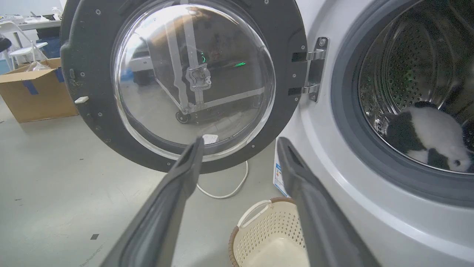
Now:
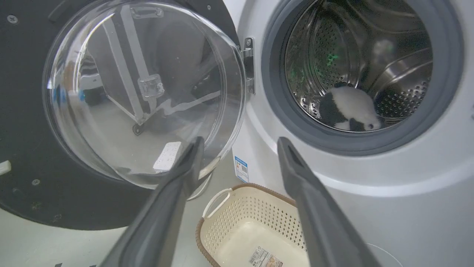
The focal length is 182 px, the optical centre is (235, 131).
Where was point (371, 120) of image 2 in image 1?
[459, 156]
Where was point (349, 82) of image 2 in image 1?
[431, 101]
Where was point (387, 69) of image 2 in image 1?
out of view
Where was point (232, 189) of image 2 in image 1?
[271, 201]
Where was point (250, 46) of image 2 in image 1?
[323, 47]
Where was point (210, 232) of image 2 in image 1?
[242, 242]
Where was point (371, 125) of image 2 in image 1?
[457, 162]
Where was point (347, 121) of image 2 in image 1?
[425, 150]
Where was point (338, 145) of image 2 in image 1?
[418, 183]
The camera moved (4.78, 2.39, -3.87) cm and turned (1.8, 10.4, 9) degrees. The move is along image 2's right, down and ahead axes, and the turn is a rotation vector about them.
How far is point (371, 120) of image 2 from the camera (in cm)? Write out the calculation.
Same point in image 1: (459, 156)
Lens distortion: too large to triangulate
Depth ~ 48.8 cm
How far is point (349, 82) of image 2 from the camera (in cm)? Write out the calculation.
Same point in image 1: (431, 101)
Lens distortion: too large to triangulate
Depth ~ 63.6 cm
